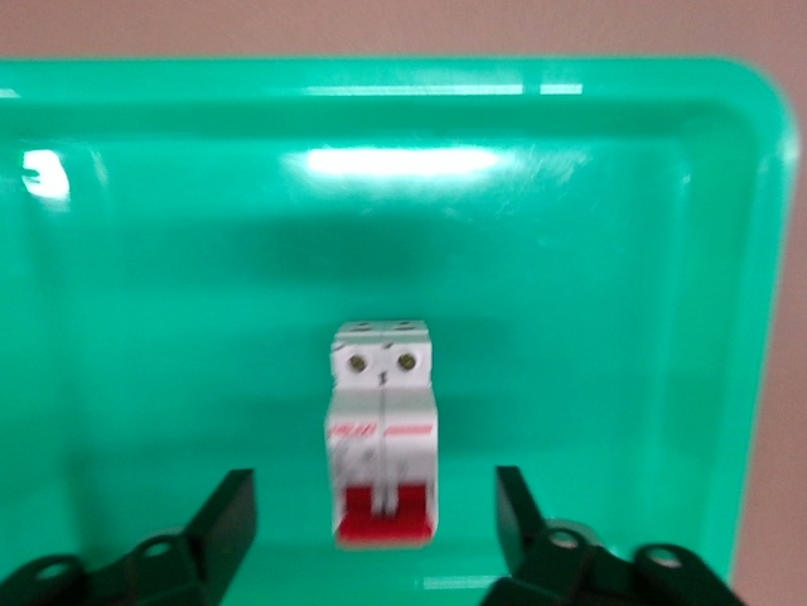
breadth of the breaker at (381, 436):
3.7 cm
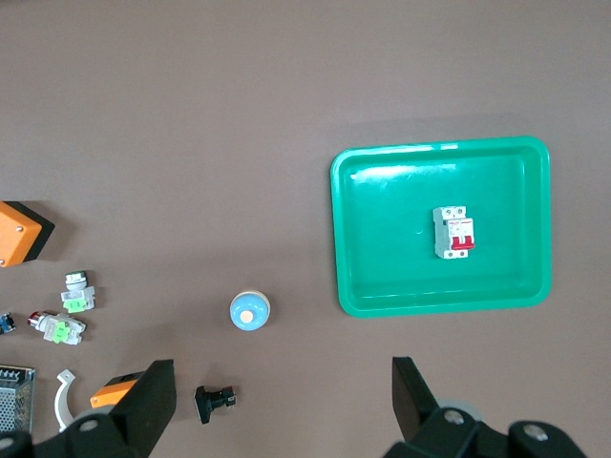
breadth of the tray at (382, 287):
33.1 cm
